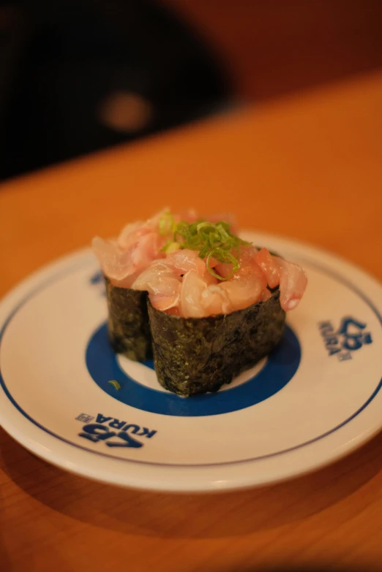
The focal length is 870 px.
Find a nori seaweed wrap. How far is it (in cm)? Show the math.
Location: (212, 345)
Edges: (155, 364), (284, 323)
Span in the image = √((284 - 155)² + (364 - 323)²) = 135 px
True span ≈ 3.8 cm
Distance = focal length × true span / span in the image = 870 × 3.8 / 135 = 24.5 cm
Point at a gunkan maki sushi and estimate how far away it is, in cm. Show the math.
Location: (195, 299)
Edges: (102, 268), (283, 328)
Span in the image = √((283 - 102)² + (328 - 268)²) = 191 px
True span ≈ 5.4 cm
Distance = focal length × true span / span in the image = 870 × 5.4 / 191 = 24.6 cm
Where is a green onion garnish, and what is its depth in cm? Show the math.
Location: (211, 242)
Edges: (177, 226), (239, 264)
Span in the image = √((239 - 177)² + (264 - 226)²) = 73 px
True span ≈ 2.1 cm
Distance = focal length × true span / span in the image = 870 × 2.1 / 73 = 25.0 cm
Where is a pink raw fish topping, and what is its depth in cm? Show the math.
Location: (192, 271)
Edges: (94, 250), (303, 291)
Span in the image = √((303 - 94)² + (291 - 250)²) = 213 px
True span ≈ 6.0 cm
Distance = focal length × true span / span in the image = 870 × 6.0 / 213 = 24.5 cm
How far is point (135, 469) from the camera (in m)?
0.21
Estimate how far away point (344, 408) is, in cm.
22.6
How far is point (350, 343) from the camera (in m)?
0.26
